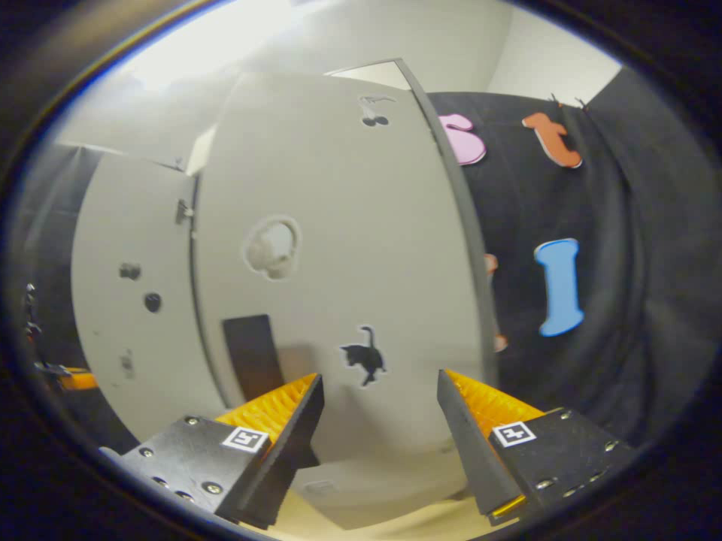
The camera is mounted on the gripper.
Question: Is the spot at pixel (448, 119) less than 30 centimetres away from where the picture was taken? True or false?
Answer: false

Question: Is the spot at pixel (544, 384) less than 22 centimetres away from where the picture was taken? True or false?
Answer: false

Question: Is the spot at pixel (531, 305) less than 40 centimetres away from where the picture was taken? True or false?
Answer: false

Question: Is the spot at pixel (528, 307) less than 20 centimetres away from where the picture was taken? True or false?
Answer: false

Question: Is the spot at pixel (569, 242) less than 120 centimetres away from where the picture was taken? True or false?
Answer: true

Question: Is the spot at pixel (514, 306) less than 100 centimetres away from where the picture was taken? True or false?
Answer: true

